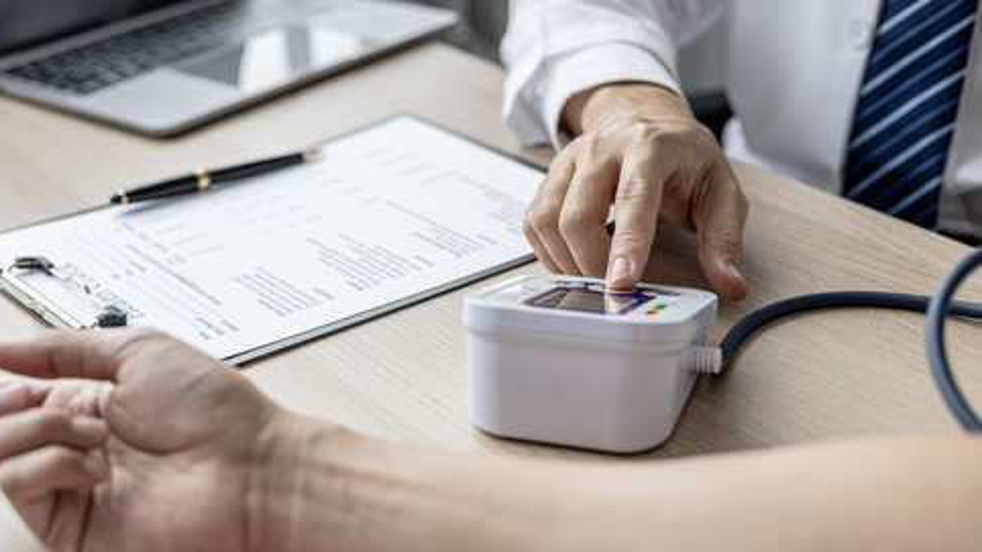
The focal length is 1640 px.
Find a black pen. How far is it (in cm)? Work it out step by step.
Location: (210, 178)
Edge pixels: (111, 200), (318, 153)
Size in pixels = sqrt((318 - 111)**2 + (200 - 153)**2) = 212 px
Real size ~ 12.0 cm
Distance = focal length * real size / size in pixels = 1640 * 12.0 / 212 = 92.8 cm
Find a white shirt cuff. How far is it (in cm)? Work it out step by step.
Location: (595, 76)
Edge pixels: (544, 100), (655, 56)
Size in pixels = sqrt((655 - 544)**2 + (100 - 56)**2) = 119 px
Real size ~ 7.0 cm
Distance = focal length * real size / size in pixels = 1640 * 7.0 / 119 = 96.5 cm
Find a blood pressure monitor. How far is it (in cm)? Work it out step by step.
Location: (585, 359)
Edge pixels: (471, 363), (707, 357)
Size in pixels = sqrt((707 - 471)**2 + (363 - 357)**2) = 236 px
Real size ~ 10.1 cm
Distance = focal length * real size / size in pixels = 1640 * 10.1 / 236 = 70.2 cm
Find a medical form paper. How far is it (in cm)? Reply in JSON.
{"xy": [294, 243], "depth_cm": 86.8}
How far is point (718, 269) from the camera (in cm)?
80.5
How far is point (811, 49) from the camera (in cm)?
106.6
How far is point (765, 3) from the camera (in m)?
1.086
